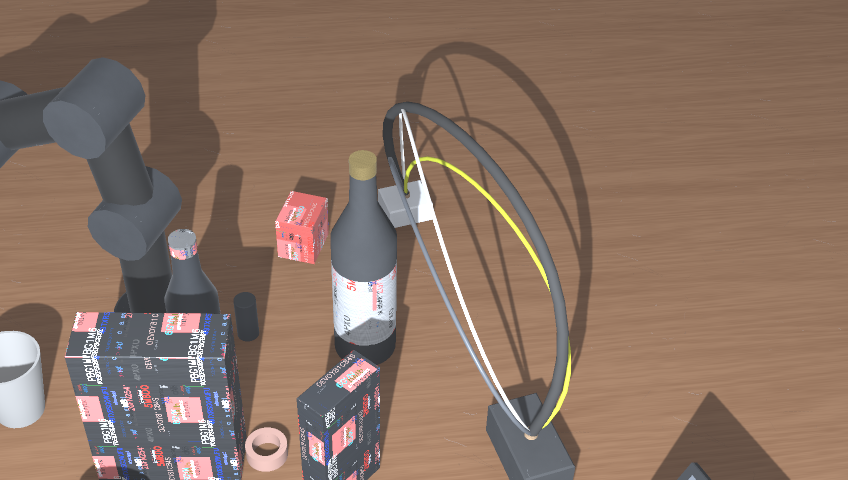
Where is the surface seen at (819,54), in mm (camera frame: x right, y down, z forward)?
(643, -302, 1982)

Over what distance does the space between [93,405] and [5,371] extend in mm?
211

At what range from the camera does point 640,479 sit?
1381 millimetres

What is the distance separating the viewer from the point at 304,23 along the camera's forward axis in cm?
200.8

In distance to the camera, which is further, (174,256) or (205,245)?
(205,245)

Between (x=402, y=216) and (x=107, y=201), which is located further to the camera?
(x=402, y=216)

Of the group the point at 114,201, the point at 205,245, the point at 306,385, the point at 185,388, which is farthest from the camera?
the point at 205,245

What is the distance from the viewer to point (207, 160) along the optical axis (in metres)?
1.757

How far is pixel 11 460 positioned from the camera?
54.29 inches

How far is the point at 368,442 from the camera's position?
132.6 cm

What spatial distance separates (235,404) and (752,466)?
1.942 ft

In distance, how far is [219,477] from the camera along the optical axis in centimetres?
136.0

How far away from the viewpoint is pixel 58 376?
1.467 meters

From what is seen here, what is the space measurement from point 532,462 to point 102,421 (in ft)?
1.521

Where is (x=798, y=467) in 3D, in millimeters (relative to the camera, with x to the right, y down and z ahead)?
(430, 261, 1399)

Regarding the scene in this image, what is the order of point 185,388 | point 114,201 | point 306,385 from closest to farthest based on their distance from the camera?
point 185,388 < point 114,201 < point 306,385

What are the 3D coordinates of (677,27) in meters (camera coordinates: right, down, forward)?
(0.422, -0.353, 2.027)

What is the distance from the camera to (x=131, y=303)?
1.469 meters

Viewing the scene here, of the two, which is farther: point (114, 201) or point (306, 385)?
point (306, 385)

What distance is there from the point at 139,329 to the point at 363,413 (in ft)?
0.810

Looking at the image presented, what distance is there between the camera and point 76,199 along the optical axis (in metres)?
1.691

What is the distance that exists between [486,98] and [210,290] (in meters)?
0.672

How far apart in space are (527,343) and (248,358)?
0.346 metres
